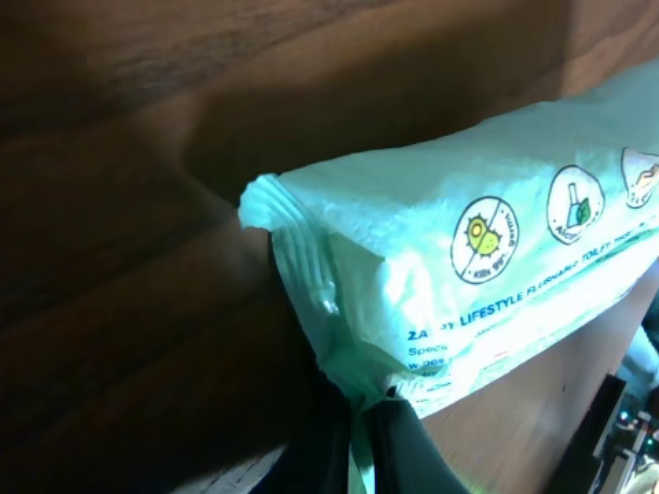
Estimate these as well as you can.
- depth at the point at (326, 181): 6.8 centimeters
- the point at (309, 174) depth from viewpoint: 6.7 centimeters
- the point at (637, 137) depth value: 10.2 centimeters
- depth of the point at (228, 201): 6.2 centimeters
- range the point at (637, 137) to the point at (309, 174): 8.5 centimeters
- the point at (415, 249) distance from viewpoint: 7.3 centimeters
